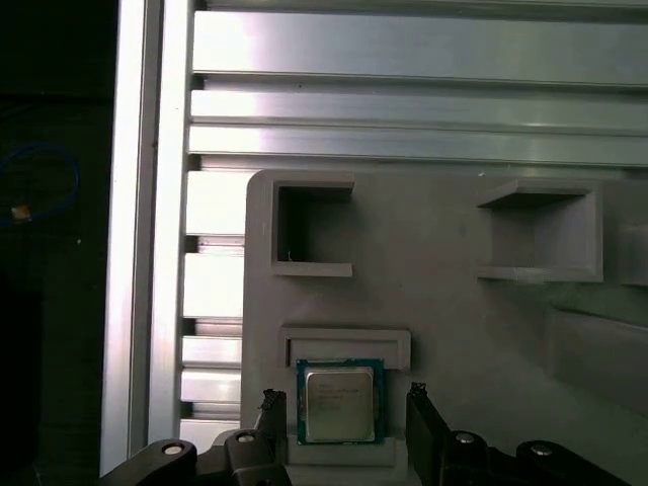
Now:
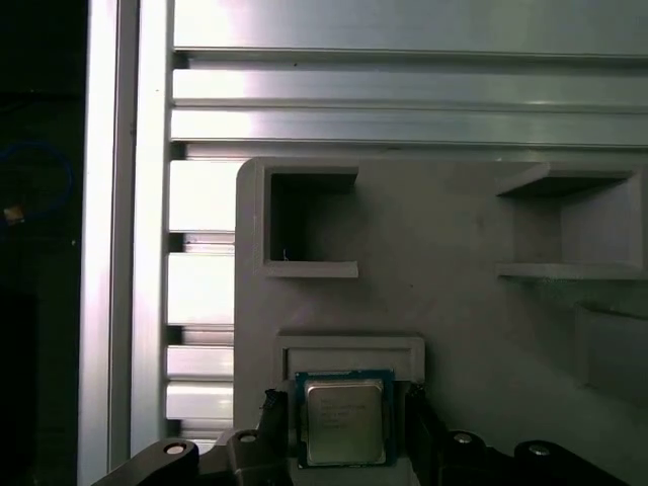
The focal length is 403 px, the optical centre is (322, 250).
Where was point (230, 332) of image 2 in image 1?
[239, 325]
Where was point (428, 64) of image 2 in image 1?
[419, 88]
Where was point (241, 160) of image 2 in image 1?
[251, 171]
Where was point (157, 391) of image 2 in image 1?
[173, 377]
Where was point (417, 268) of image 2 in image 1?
[406, 270]
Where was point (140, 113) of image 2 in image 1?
[161, 129]
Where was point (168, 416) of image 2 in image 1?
[183, 399]
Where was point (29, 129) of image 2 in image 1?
[38, 130]
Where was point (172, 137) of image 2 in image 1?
[190, 150]
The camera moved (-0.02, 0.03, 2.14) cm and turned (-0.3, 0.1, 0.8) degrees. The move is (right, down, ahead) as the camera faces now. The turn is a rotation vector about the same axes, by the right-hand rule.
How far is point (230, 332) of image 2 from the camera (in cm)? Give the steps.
In image 1: (239, 325)
Lens distortion: small
Without the rotation = (239, 325) rotated by (0.3, -0.1, -0.8) degrees = (239, 324)
Disparity in x = 239 - 230 = 9 px, too small to triangulate
Depth ≈ 17.4 cm
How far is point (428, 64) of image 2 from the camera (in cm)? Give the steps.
In image 1: (419, 88)
Lens distortion: small
Without the rotation = (419, 88) rotated by (0.3, -0.1, -0.8) degrees = (416, 84)
Disparity in y = 84 - 64 = 20 px
Pixels from centre = 84 - 250 = -166 px
Depth = (focal length * move down - pixels from centre * move ahead) / disparity = (403 * 0.03 - (-166) * 2.14) / 20 = (12.09 - (-355.24)) / 20 = 367.33 / 20 = 18.4 cm
